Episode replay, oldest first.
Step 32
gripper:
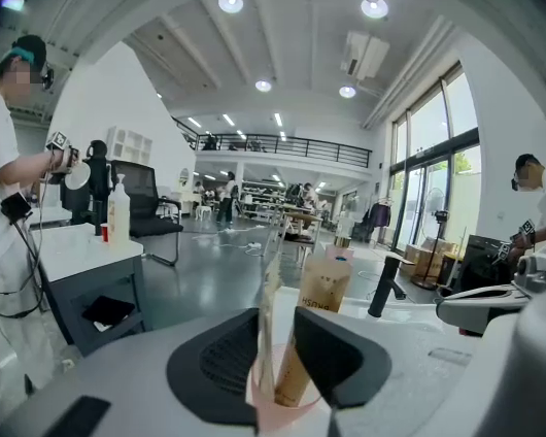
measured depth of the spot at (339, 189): 6.51 m
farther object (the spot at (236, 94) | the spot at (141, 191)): The spot at (236, 94)
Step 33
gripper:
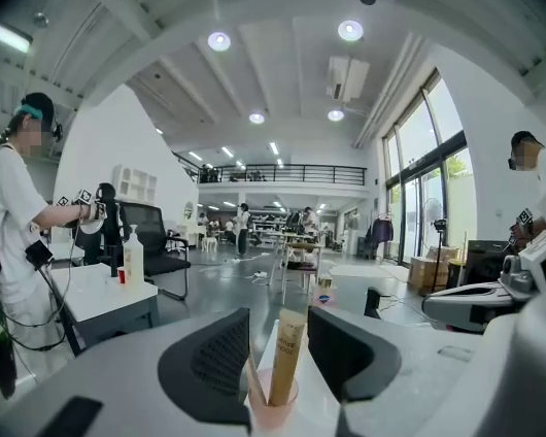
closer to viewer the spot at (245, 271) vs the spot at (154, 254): The spot at (154, 254)
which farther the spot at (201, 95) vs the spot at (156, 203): The spot at (201, 95)
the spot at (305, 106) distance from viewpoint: 5.13 m
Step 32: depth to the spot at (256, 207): 6.13 m
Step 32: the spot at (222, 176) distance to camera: 6.57 m
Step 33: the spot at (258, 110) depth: 5.94 m
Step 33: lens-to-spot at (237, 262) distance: 3.42 m
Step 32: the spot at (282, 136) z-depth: 5.80 m
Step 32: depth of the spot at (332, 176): 5.86 m
